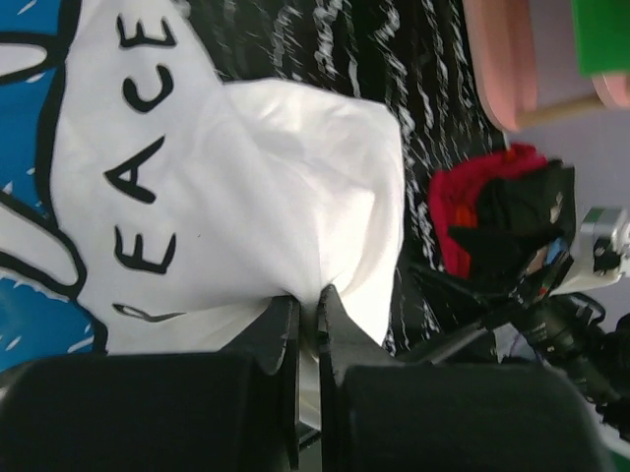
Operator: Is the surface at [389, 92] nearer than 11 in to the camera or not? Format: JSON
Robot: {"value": false}
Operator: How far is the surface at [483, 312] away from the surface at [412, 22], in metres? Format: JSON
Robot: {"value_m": 0.469}
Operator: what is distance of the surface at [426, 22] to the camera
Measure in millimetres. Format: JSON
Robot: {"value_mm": 604}
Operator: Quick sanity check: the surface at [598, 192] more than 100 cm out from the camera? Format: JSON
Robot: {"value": false}
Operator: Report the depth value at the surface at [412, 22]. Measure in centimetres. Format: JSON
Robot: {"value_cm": 58.7}
